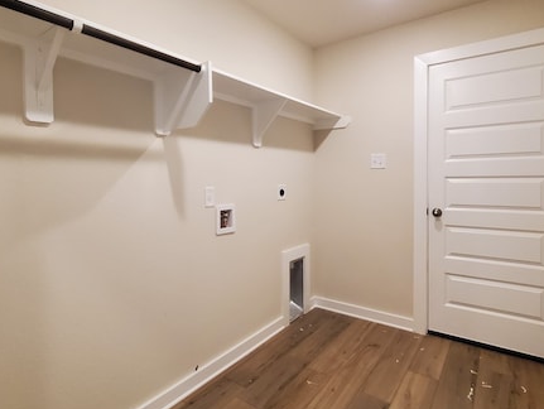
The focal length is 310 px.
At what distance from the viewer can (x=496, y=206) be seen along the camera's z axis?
7.31ft

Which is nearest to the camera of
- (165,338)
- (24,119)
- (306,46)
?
(24,119)

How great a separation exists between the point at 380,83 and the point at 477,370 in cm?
211

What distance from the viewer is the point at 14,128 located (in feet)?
3.58

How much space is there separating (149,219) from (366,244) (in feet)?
6.10

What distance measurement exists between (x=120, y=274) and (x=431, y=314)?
7.36 feet

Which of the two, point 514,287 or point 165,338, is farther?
point 514,287

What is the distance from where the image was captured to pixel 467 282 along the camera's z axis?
2.37 metres

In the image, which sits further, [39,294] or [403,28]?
[403,28]

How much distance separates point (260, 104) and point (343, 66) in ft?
3.43

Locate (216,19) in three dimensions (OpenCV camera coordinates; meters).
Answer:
(-0.35, -1.16, 1.86)

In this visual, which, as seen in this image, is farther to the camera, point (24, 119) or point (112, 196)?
point (112, 196)

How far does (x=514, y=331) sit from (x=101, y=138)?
279 centimetres

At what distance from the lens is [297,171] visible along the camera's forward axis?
2719mm

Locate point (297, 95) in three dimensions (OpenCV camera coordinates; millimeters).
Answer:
(213, -951, 2655)

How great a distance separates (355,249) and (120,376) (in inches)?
77.8

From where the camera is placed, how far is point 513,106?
211 cm

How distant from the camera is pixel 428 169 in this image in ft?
7.92

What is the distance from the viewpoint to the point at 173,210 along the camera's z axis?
5.53 feet

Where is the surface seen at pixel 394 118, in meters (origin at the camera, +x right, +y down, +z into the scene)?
(0.97, -0.70, 2.51)

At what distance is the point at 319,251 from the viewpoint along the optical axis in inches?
117

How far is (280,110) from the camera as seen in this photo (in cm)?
220

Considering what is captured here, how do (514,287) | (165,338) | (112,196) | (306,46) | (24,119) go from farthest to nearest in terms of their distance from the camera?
(306,46) > (514,287) > (165,338) > (112,196) > (24,119)
